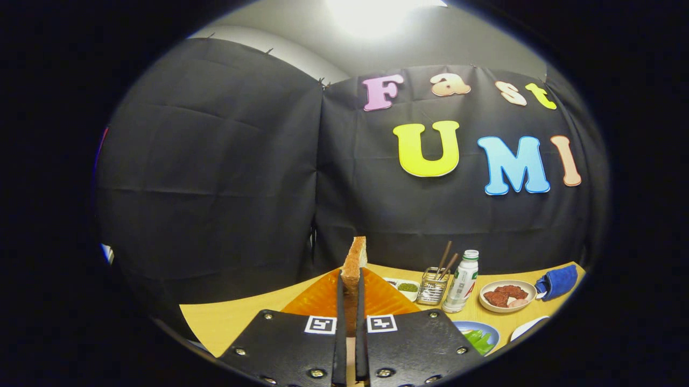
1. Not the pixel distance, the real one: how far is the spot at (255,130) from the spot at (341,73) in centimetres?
158.1 cm.
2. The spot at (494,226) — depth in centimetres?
50.7 cm.
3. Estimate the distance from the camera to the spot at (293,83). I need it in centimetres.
75.5 cm.
